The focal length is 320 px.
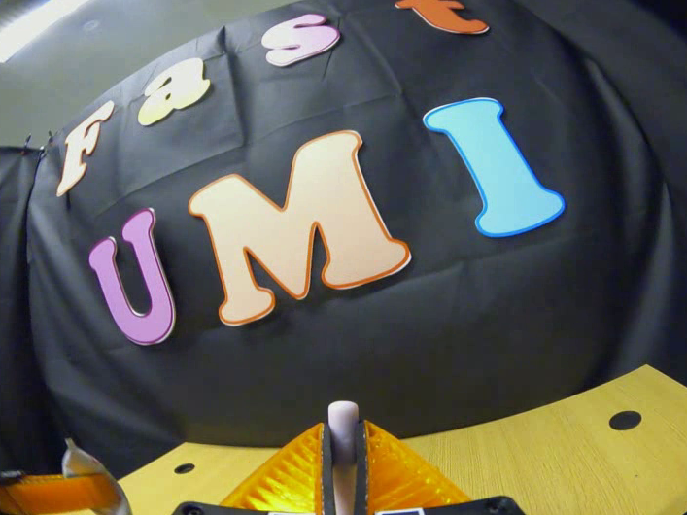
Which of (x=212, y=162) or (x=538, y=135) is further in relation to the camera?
(x=212, y=162)

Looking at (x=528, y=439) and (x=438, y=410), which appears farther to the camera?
(x=438, y=410)

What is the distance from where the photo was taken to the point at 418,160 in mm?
511

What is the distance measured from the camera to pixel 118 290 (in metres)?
0.579

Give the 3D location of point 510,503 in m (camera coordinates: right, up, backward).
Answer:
(0.045, -0.070, -0.047)

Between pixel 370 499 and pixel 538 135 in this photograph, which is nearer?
pixel 370 499

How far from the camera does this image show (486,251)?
46.4cm

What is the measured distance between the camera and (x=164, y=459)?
0.513m

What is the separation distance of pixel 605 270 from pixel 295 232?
558 mm

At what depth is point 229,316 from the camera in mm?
556

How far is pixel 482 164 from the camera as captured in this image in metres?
0.475

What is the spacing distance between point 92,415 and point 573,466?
3.760ft

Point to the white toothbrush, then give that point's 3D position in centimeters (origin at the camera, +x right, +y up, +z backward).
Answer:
[344,418], at (0.0, -8.1, -12.2)

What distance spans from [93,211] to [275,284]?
1.945 ft

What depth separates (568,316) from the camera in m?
0.413

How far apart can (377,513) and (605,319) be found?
1.859 feet

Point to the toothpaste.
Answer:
(83, 463)

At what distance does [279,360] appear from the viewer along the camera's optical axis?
21.02 inches

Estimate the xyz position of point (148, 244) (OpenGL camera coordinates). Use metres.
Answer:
(-0.405, 0.043, -0.561)
